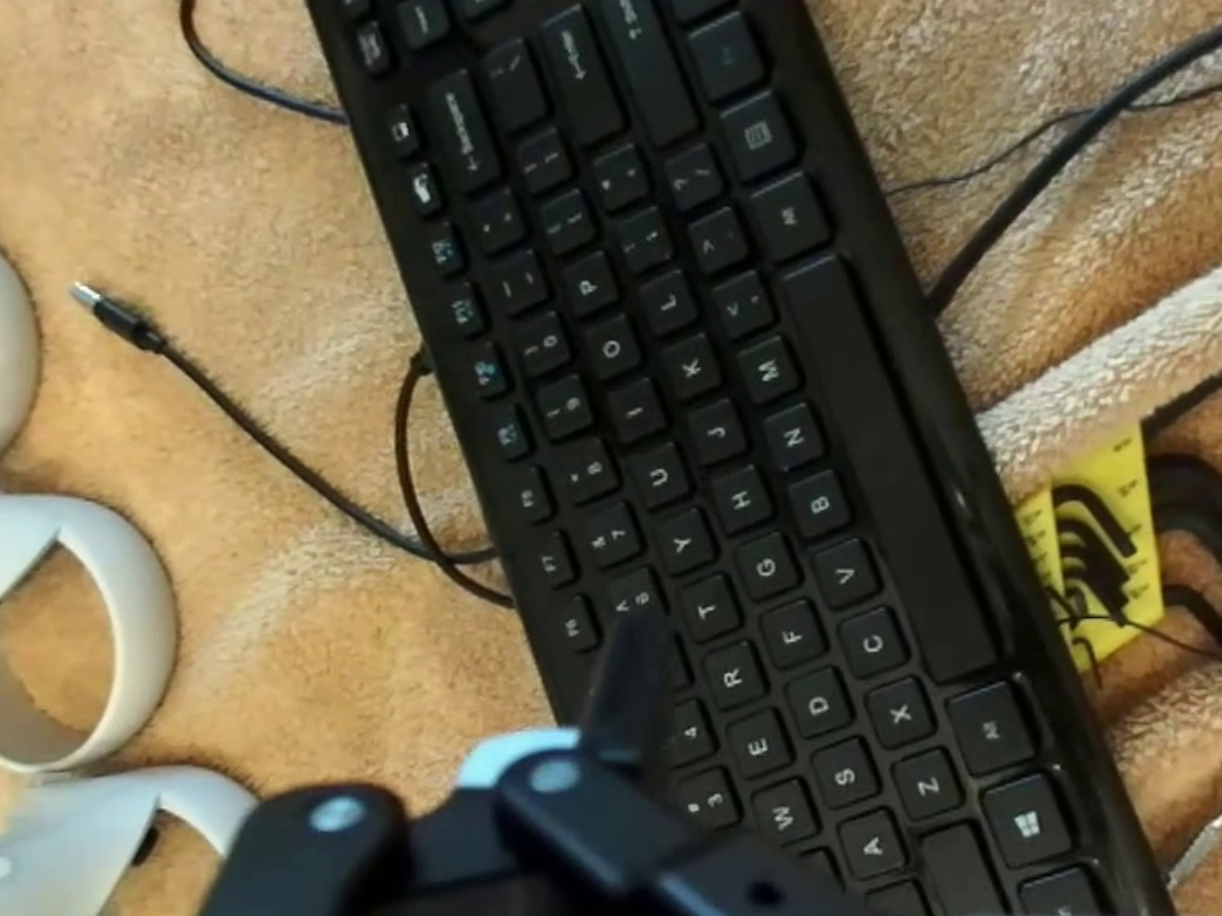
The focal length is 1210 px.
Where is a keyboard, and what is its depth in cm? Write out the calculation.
Position in the image: (706, 402)
Edges: (487, 520), (939, 336)
Apparent size = sqrt((939 - 487)^2 + (520 - 336)^2) = 488 px
True size ≈ 13.5 cm
Distance from the camera = focal length * true size / apparent size = 1210 * 13.5 / 488 = 33.5 cm
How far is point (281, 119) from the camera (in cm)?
39.9
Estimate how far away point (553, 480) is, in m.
0.337
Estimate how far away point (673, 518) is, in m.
0.323
